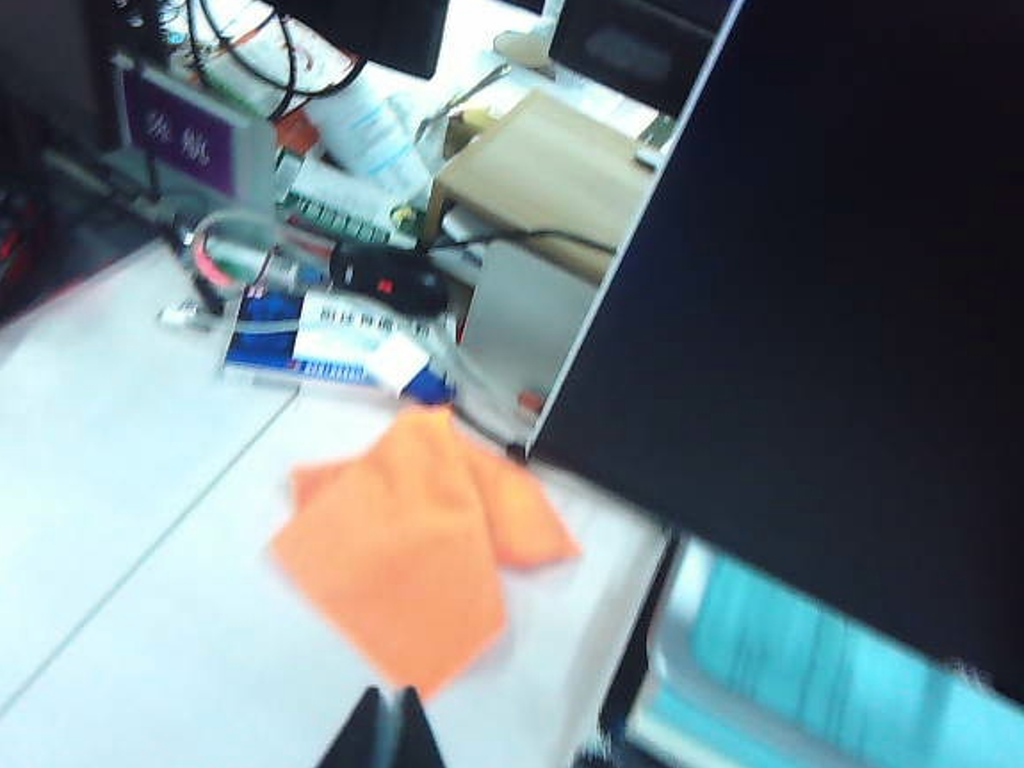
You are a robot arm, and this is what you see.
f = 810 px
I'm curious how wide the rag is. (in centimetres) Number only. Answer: 18.7
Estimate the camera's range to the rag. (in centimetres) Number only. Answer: 58.9
